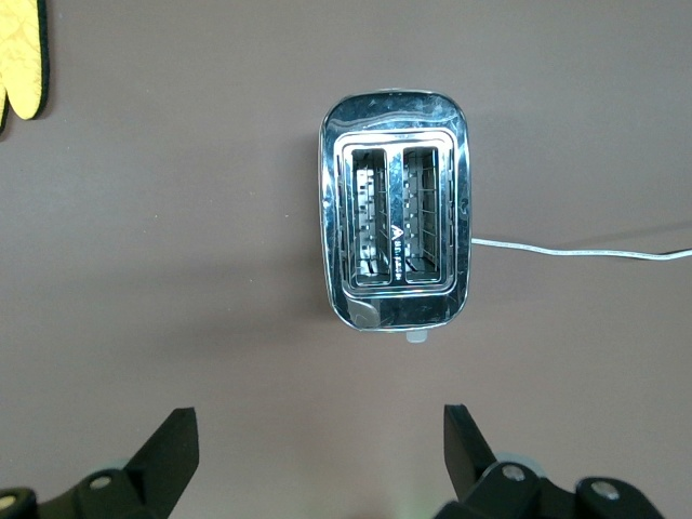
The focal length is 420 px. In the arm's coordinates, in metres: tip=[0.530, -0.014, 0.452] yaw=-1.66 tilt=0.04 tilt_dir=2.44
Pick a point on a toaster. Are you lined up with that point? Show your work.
Toaster: pixel (396, 212)
Spot straight below the gripper: (341, 277)
Offset right in the image ≈ 0.056 m
Offset up in the image ≈ 0.068 m
Image right, in the arm's axes = (cos(yaw), sin(yaw)) = (cos(-1.66), sin(-1.66)) = (-0.089, -0.996)
Image up, in the arm's axes = (-sin(yaw), cos(yaw)) = (0.996, -0.089)
Move = offset right × image right + offset up × image up = 0.056 × (-0.089, -0.996) + 0.068 × (0.996, -0.089) = (0.063, -0.062) m
Goal = tip + move = (0.530, -0.014) + (0.063, -0.062) = (0.593, -0.076) m
Length of the move = √(0.063² + (-0.062)²) = 0.088 m
Lined up (within 0.02 m)? 0.088 ≥ 0.02, so no
